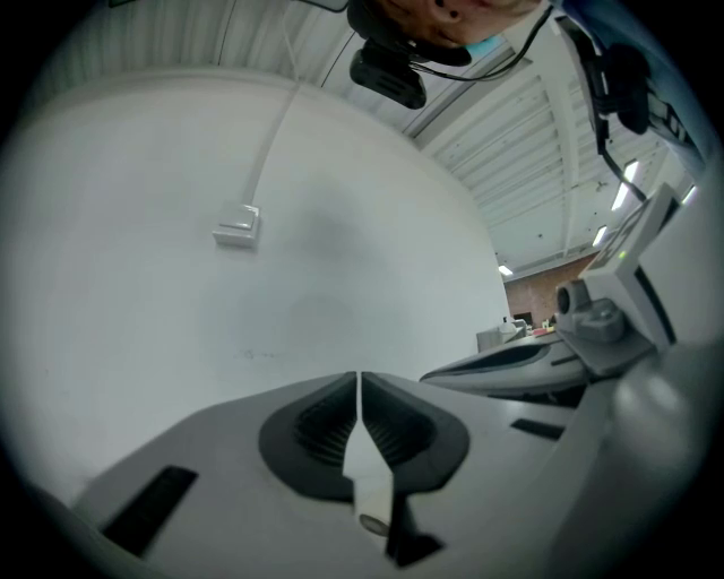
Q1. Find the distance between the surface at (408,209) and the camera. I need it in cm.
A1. approx. 69.3 cm

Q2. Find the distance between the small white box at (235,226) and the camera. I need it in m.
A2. approx. 0.270 m

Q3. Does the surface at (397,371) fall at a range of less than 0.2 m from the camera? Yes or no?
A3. no

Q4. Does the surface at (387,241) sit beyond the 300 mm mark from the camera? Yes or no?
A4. yes

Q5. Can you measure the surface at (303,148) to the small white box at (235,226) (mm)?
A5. approx. 401 mm

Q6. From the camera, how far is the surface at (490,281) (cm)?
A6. approx. 111.9 cm

